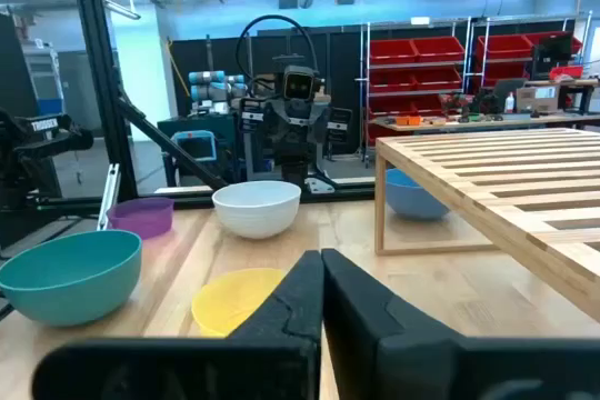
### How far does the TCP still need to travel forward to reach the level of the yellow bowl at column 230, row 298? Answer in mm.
approx. 236 mm

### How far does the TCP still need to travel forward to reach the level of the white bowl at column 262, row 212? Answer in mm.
approx. 416 mm

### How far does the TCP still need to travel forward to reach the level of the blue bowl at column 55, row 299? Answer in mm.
approx. 193 mm

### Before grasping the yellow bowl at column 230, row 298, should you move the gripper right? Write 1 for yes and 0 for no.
0

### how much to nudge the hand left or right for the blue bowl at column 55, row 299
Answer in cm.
23 cm left

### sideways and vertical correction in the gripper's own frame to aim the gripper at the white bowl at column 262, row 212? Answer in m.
0.04 m left, then 0.16 m down

